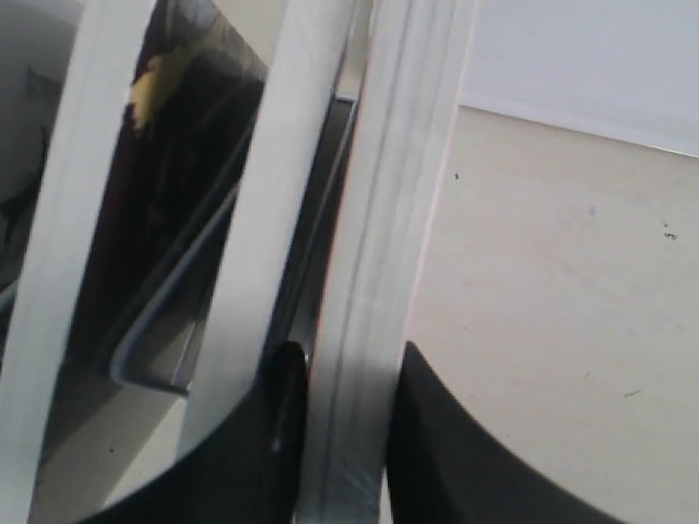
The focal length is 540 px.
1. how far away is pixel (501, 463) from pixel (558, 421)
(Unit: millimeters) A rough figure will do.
Pixel (558, 421) and pixel (501, 463) are 280 millimetres apart.
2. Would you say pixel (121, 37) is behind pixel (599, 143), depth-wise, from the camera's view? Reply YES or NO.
NO.
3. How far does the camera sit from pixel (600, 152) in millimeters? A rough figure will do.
Along the camera's viewing axis, pixel (600, 152) is 301 millimetres out.
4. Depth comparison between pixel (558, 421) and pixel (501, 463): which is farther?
Checking pixel (558, 421) against pixel (501, 463), the farther from the camera turns out to be pixel (558, 421).
